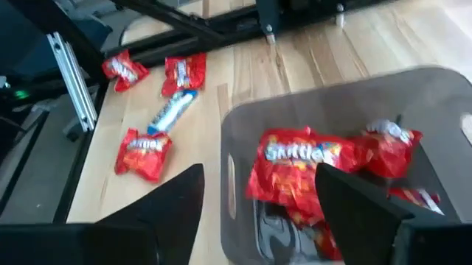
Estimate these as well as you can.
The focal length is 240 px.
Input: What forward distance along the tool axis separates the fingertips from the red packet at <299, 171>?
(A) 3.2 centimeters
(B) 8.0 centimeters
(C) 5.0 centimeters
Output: B
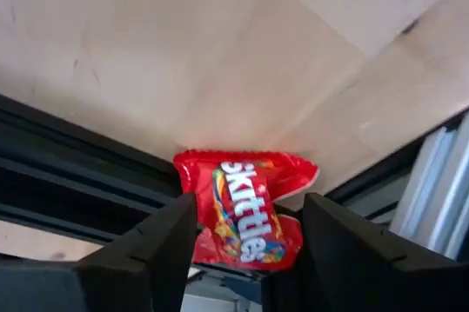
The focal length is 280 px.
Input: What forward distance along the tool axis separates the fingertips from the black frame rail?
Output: 1.1 centimeters
